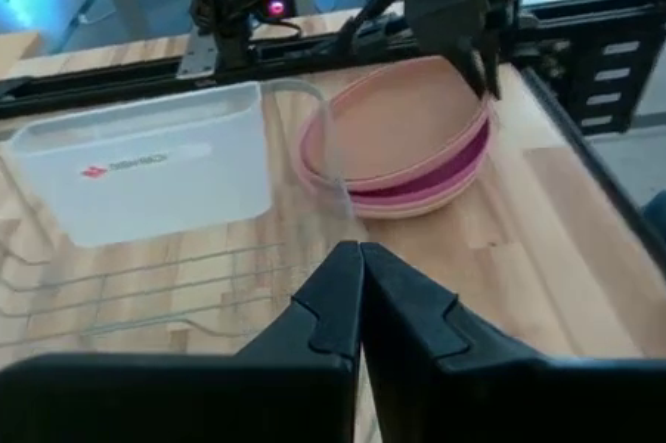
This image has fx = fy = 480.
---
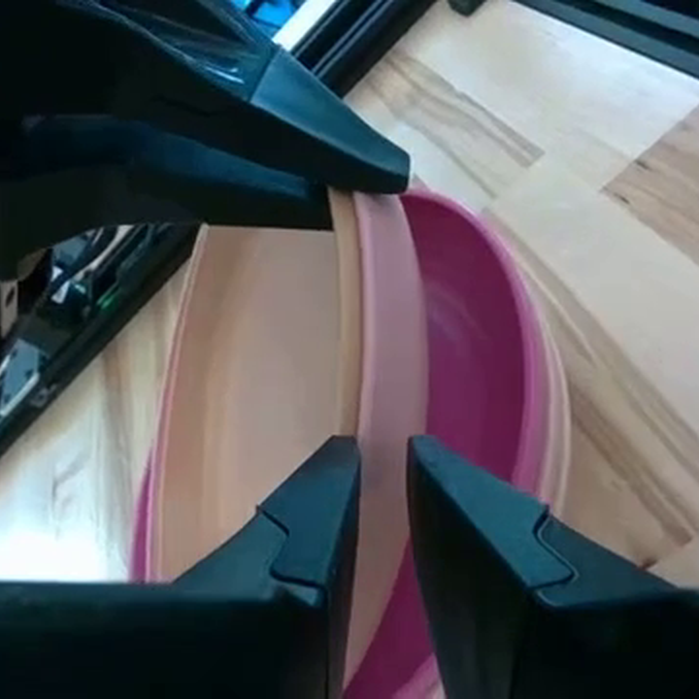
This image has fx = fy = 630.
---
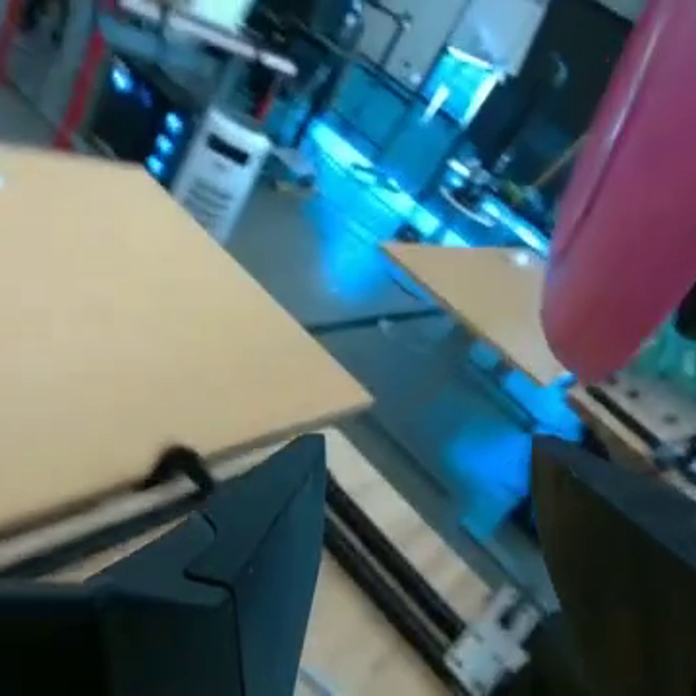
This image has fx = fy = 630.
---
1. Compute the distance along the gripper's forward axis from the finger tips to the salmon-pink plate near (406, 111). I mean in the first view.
15.3 inches
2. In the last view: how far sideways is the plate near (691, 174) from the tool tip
2.6 inches right
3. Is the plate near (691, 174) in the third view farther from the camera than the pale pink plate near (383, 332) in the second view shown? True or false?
true
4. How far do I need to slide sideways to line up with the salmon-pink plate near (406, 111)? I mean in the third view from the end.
3.3 inches right
